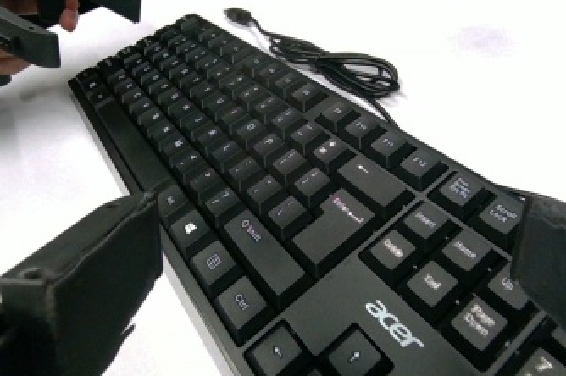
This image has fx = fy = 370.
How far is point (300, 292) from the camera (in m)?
0.144
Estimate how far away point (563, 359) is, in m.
0.110
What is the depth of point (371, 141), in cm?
18.8
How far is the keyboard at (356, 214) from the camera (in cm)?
16.2
